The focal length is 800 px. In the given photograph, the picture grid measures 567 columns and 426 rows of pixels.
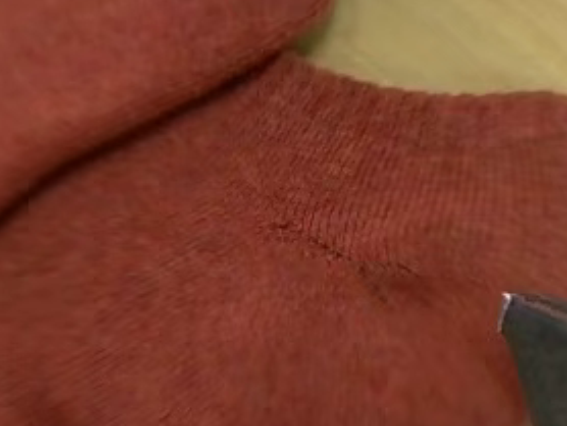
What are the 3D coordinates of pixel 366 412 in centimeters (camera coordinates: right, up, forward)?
(1.4, -3.4, 13.9)

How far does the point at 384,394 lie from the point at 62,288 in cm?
6.1

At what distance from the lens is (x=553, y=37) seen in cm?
17.7

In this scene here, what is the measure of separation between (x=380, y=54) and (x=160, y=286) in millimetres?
69

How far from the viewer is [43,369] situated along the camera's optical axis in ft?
0.451

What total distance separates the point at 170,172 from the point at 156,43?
27 mm

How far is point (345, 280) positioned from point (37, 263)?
58mm

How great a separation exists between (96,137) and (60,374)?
48mm

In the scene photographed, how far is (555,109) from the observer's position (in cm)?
16.4

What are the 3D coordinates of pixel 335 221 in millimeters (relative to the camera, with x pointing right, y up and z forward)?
(9, -2, 154)

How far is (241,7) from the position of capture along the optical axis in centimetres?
16.9

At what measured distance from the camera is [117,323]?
14.3 cm

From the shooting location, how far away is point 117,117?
15.9cm

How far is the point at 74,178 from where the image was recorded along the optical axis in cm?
15.8

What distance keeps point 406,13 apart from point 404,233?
0.178 ft

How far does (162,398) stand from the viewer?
0.453 feet

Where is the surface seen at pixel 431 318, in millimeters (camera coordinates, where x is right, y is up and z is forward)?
(26, -19, 145)

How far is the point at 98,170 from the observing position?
0.159 metres
